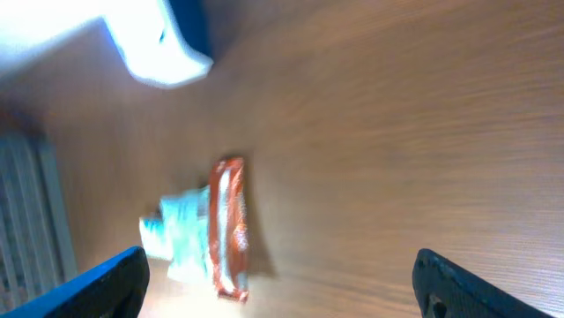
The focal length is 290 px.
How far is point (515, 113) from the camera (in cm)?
22.3
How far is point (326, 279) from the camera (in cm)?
32.3
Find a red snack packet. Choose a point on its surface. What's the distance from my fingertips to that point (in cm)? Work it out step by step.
Where the fingertips would meet: at (278, 263), depth ≈ 9.5 cm
Red snack packet: at (227, 224), depth ≈ 36.6 cm
Ahead = object depth − fingertip depth = 36.6 − 9.5 = 27.1 cm
Right of the fingertips ≈ -6.6 cm
Down from the fingertips ≈ 5.1 cm
Straight-line distance = √(ahead² + right² + down²) = √(27.1² + (-6.6)² + 5.1²) = 28.4 cm
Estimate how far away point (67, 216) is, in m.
0.629
